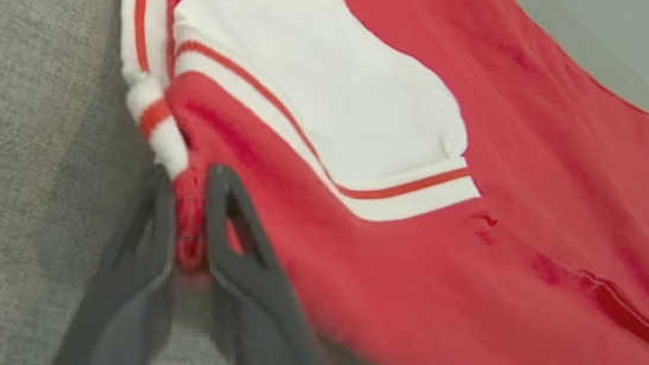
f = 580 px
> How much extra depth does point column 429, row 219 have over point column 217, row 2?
~1.8 in
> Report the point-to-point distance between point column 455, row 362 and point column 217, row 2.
~5.8 in
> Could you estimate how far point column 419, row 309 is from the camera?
~8.4 in
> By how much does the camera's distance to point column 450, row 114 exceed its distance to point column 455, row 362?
~1.6 in
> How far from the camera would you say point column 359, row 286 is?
~7.5 in
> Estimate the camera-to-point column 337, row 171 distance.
~8.0 in
